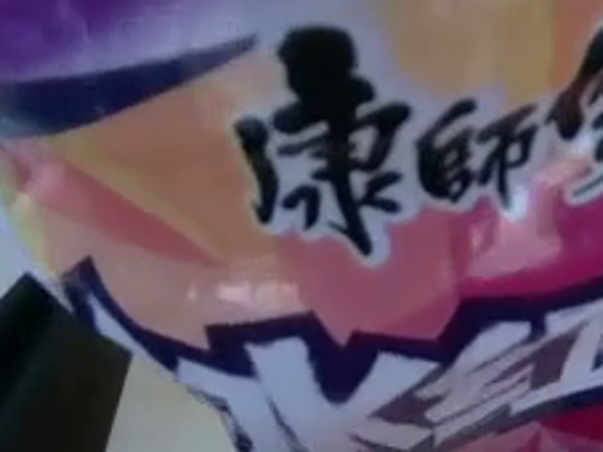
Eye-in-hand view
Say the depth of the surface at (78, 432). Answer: I'd say 98 millimetres.
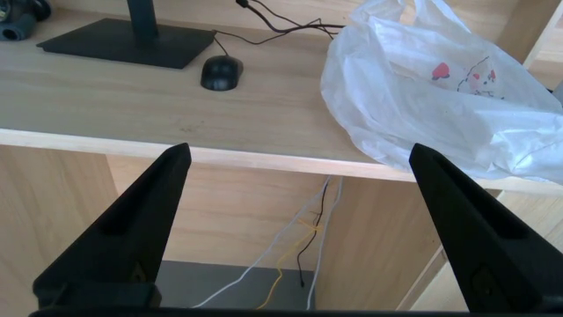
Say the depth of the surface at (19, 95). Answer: I'd say 335 millimetres.
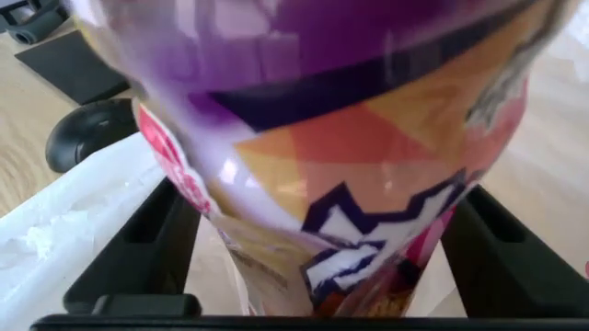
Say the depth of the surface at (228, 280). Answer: I'd say 152 millimetres.
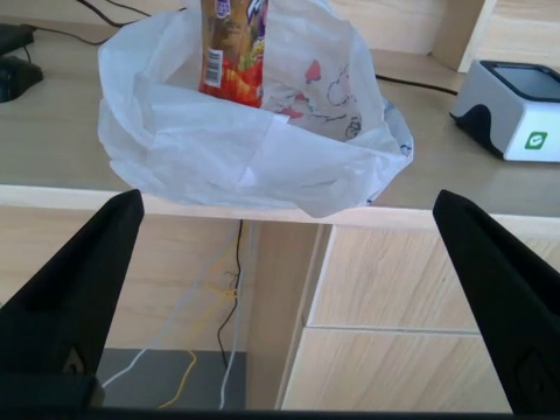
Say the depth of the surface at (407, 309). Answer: I'd say 383 millimetres.
